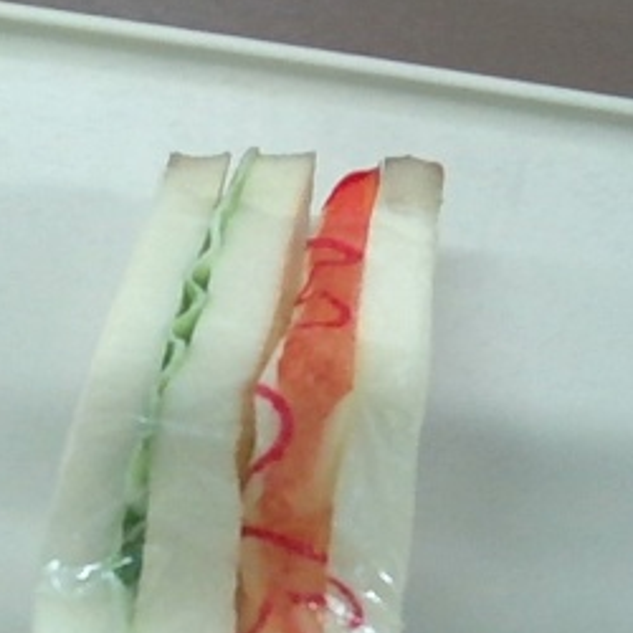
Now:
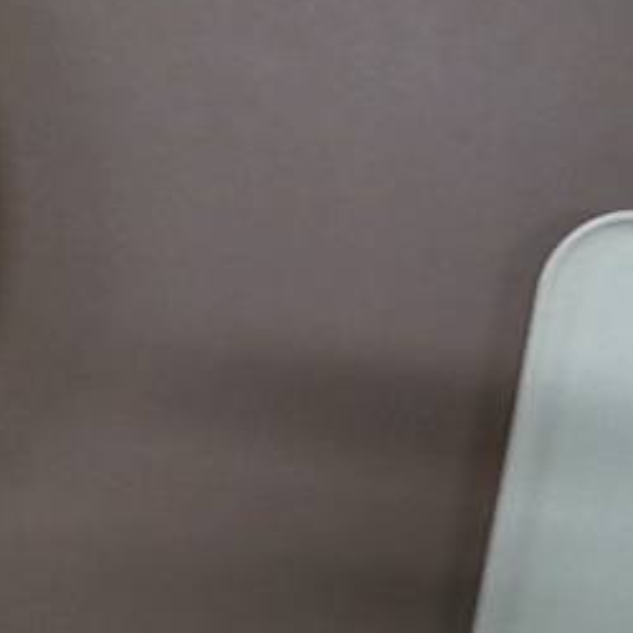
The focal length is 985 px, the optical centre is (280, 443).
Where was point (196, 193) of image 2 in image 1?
out of view
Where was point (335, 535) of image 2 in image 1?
out of view
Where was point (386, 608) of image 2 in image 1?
out of view
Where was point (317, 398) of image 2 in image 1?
out of view
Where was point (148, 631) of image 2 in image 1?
out of view
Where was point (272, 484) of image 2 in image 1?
out of view
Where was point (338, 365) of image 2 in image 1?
out of view
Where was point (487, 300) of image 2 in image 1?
out of view
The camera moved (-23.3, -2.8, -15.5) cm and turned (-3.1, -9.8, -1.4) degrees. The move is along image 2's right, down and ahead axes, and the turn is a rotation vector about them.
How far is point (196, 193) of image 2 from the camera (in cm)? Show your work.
In image 1: out of view, so can't triangulate
Estimated depth ≈ 40.3 cm
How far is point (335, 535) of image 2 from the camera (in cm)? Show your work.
In image 1: out of view, so can't triangulate
Estimated depth ≈ 43.5 cm
